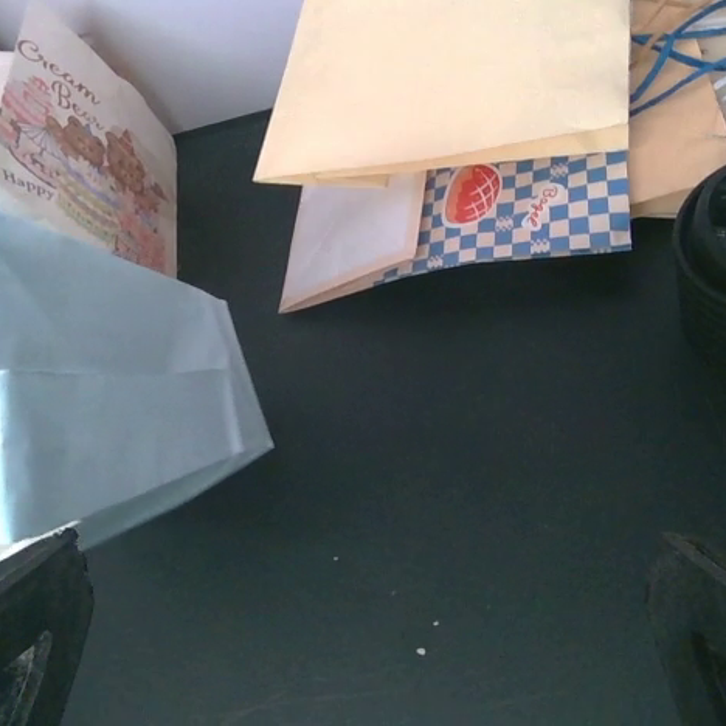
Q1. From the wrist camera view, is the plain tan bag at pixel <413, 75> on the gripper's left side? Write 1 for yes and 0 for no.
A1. 0

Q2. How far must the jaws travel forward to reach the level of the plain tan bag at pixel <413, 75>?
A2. 419 millimeters.

